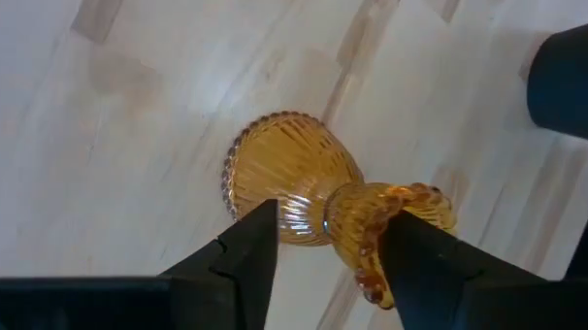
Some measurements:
- Where's the amber ribbed holder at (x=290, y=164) relative to the claw, left or right?
- left
- how much further does the gripper need to advance to be level with the amber ribbed holder
- 3.1 cm
